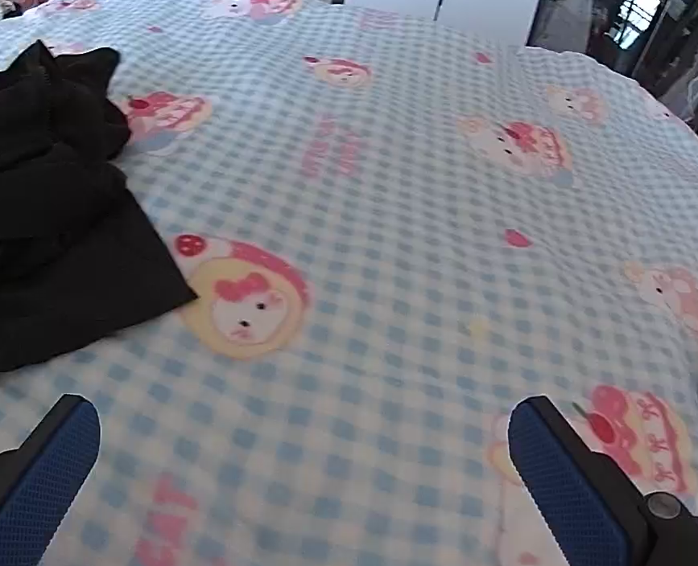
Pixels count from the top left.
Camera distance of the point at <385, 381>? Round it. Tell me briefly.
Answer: Depth: 35 centimetres.
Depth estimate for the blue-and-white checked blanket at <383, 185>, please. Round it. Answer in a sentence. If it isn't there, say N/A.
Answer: The blue-and-white checked blanket at <383, 185> sits about 57 centimetres away.
